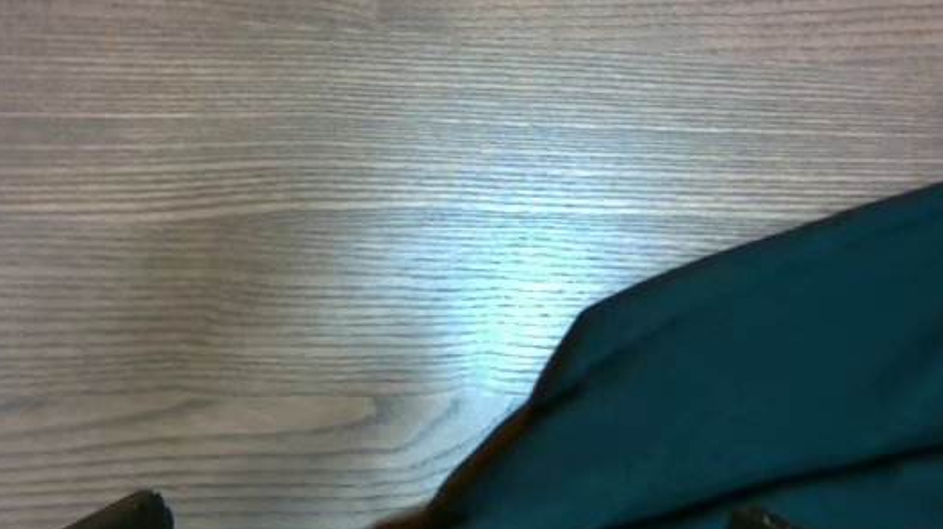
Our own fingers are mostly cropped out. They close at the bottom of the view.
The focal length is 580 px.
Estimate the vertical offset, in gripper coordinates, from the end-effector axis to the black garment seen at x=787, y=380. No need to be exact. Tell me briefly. Move 9 cm down.
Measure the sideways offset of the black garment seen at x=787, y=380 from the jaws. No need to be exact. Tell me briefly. 18 cm to the right, more or less.
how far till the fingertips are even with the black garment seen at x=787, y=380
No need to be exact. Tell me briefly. 18 cm in the pointing direction.
